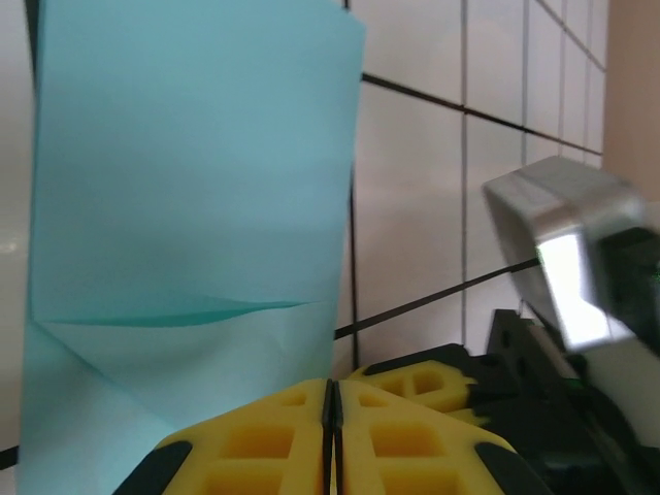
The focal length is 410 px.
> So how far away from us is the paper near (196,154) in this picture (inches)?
approx. 4.4 inches
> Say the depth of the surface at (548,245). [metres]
approx. 0.089 metres
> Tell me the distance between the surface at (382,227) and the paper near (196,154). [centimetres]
approx. 9.0 centimetres
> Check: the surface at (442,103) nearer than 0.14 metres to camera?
no
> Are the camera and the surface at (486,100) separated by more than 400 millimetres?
no
